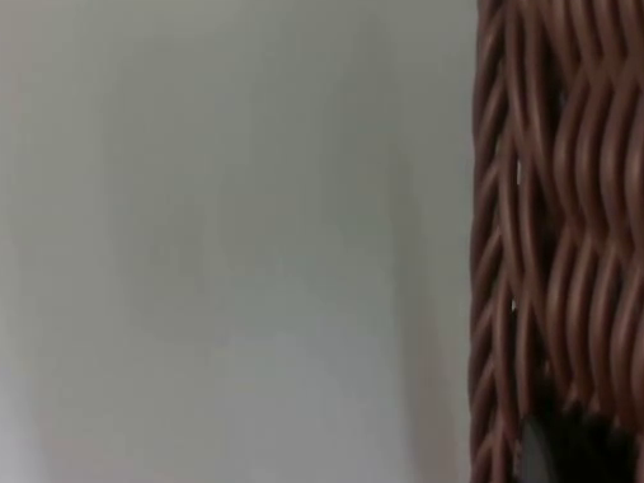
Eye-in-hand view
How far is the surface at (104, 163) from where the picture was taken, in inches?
7.7 in.

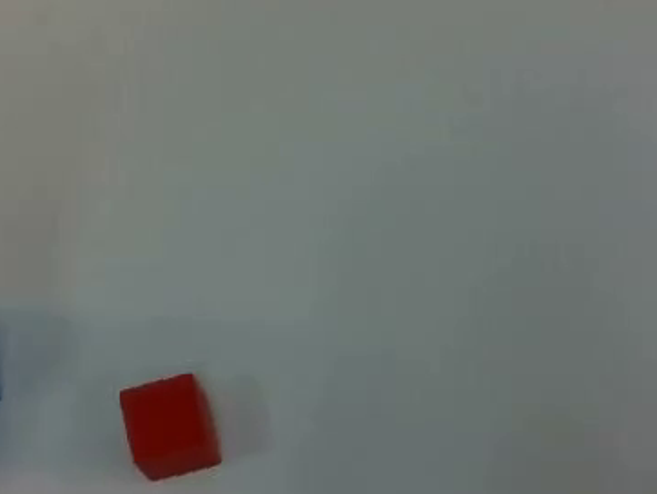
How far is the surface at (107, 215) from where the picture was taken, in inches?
19.0 in.

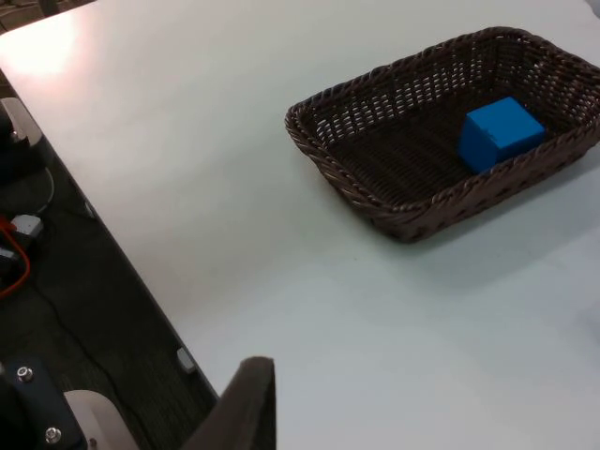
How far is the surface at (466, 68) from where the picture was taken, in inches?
24.6 in.

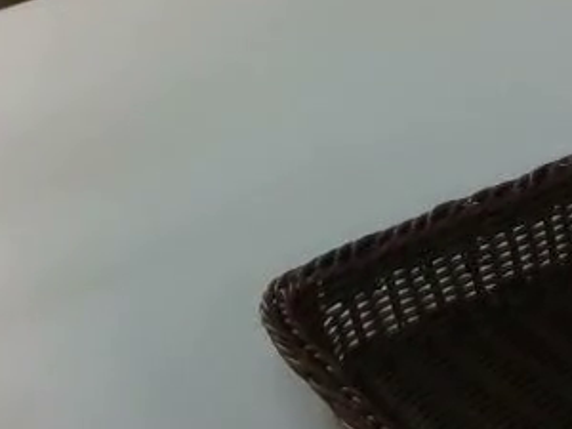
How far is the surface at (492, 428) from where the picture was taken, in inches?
21.9 in.

